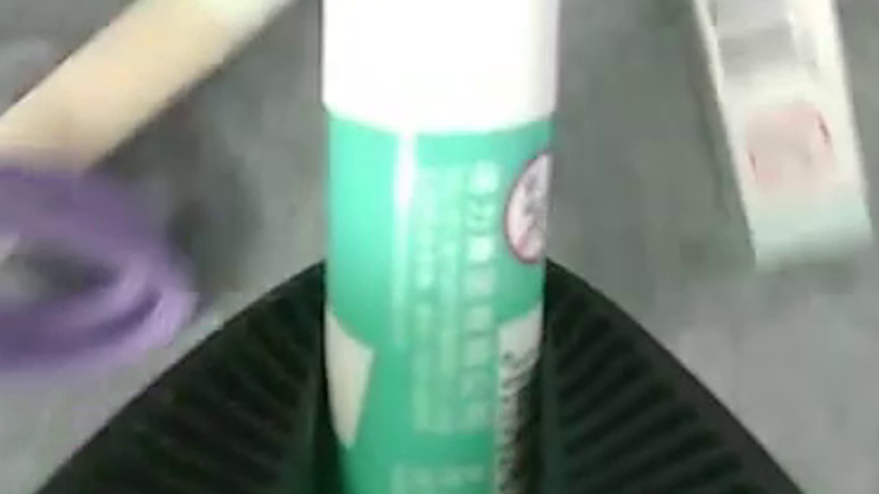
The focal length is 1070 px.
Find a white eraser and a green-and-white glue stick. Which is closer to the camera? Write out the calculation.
White eraser: at (756, 43), depth ≈ 12.9 cm
Green-and-white glue stick: at (438, 174), depth ≈ 9.8 cm
Compare the depths: 9.8 < 12.9
Closer: green-and-white glue stick
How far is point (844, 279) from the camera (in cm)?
15.6
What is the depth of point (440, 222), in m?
0.100
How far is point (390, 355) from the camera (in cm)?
10.4
